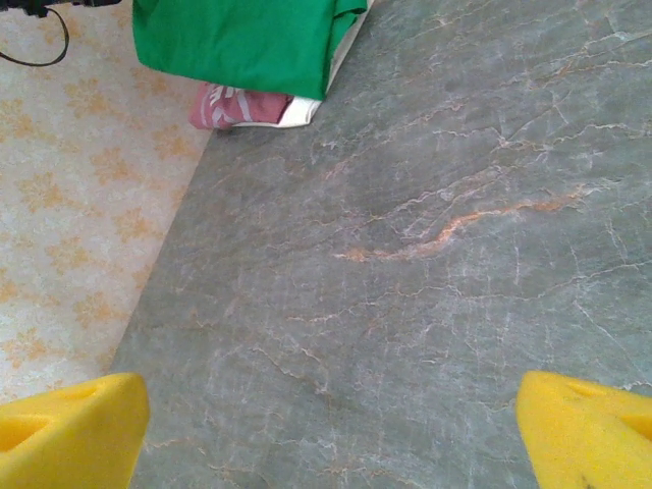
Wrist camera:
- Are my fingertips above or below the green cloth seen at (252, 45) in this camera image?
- Below.
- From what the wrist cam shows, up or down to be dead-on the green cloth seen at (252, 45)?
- Up.
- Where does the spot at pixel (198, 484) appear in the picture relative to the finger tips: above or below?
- Below.
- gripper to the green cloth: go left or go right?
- Left.
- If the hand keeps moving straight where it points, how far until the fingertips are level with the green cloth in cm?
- About 38.3 cm.
